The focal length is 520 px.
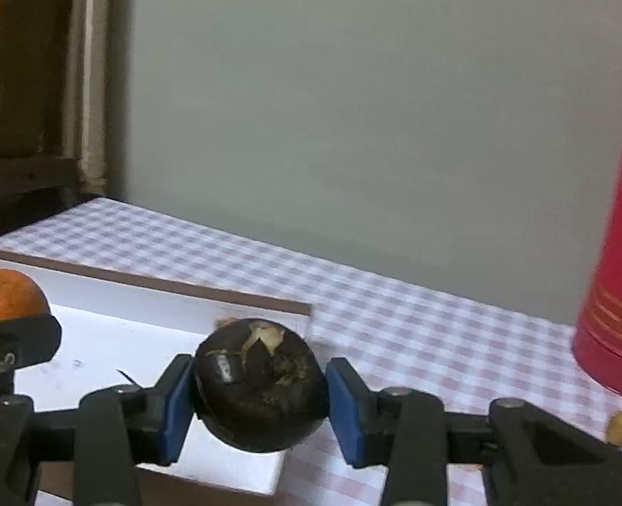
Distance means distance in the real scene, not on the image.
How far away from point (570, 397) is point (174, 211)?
606mm

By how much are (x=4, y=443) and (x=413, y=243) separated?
1.903 feet

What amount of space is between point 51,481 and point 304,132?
20.20 inches

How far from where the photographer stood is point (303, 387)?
0.133 meters

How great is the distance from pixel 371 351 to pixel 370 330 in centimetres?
3.7

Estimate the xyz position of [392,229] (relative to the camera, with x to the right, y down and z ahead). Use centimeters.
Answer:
(9.9, -2.9, 62.7)

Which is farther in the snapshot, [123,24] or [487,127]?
[123,24]

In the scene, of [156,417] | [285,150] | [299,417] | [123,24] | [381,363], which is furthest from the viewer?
[123,24]

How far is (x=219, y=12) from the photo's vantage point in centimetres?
64.8

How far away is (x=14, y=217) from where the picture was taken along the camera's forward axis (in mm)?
662

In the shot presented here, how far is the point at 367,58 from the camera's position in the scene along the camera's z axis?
581mm

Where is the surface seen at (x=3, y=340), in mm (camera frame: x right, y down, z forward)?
(-102, 30, 150)

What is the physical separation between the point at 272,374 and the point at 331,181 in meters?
0.531

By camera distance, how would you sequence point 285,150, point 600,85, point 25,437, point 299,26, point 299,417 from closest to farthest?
point 25,437, point 299,417, point 600,85, point 299,26, point 285,150

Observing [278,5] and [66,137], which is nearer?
[278,5]

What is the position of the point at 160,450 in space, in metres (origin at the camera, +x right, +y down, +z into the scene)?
(-0.029, 0.039, 0.094)

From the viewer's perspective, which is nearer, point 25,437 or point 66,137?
point 25,437

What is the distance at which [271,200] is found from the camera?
0.693 m

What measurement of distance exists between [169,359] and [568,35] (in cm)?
50.8

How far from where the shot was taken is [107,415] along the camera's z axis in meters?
0.085

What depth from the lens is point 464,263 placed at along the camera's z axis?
59.8 cm

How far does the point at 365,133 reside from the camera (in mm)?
610

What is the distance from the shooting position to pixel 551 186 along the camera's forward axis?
527 mm
